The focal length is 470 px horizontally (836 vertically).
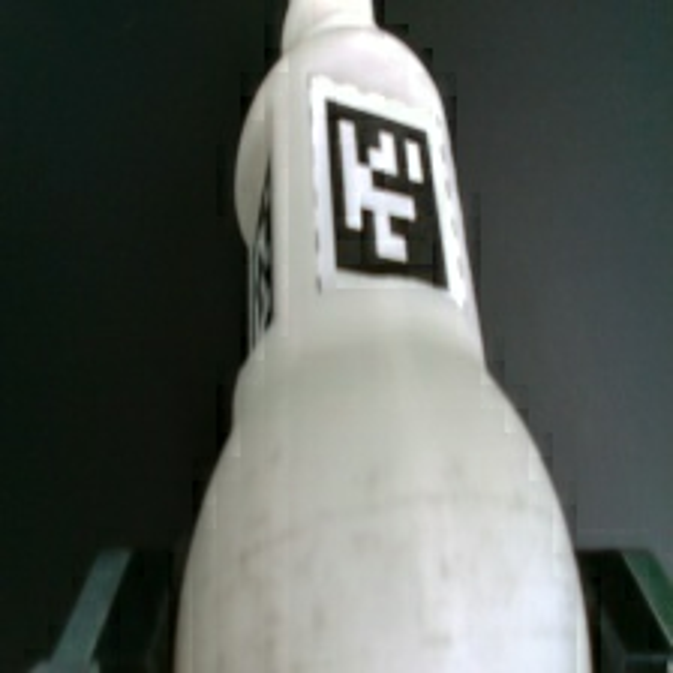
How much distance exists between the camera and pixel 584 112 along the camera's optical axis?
14.9 cm

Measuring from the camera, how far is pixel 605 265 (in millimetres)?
139

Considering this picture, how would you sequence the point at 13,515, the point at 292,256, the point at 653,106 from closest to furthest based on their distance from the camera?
the point at 292,256 → the point at 13,515 → the point at 653,106

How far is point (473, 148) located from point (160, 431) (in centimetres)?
10.4

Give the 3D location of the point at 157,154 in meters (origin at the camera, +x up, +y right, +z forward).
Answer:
(0.031, -0.057, 0.149)

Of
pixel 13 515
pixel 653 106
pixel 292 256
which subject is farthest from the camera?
pixel 653 106

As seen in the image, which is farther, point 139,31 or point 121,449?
point 139,31

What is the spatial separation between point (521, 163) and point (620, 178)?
0.097 ft

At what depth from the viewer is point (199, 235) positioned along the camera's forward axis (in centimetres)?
14.3

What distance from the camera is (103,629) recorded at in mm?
69

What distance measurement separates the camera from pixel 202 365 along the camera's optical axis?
0.13 metres

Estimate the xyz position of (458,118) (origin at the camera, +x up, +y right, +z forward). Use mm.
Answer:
(38, 37, 150)

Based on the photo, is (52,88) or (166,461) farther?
(52,88)

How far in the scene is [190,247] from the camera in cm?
14.2

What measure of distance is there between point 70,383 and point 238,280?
4.9 centimetres

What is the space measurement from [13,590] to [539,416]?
0.463 ft

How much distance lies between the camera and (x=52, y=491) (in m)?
0.13

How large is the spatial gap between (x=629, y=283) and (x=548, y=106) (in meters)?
0.04

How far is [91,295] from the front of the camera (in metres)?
0.14

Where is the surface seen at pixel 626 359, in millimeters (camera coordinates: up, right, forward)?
(-4, 80, 133)

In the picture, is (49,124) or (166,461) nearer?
(166,461)

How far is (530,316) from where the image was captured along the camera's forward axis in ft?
0.45

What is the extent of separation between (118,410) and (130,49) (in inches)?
2.75
